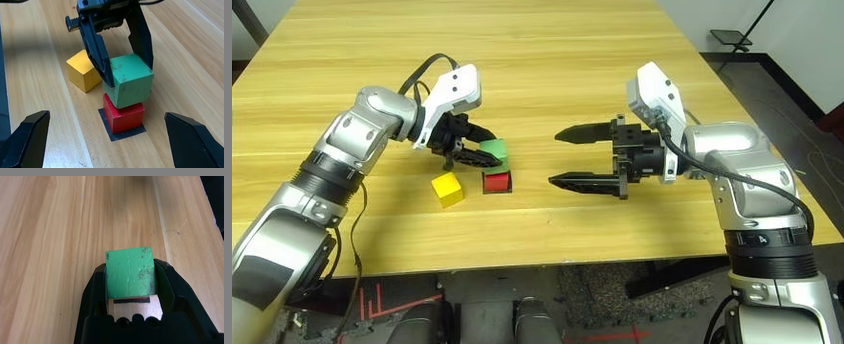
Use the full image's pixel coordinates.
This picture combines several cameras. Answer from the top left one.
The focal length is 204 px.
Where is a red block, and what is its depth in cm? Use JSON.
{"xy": [123, 116], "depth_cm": 23.8}
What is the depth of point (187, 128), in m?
0.10
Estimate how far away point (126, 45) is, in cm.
37.0
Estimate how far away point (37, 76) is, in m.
0.33
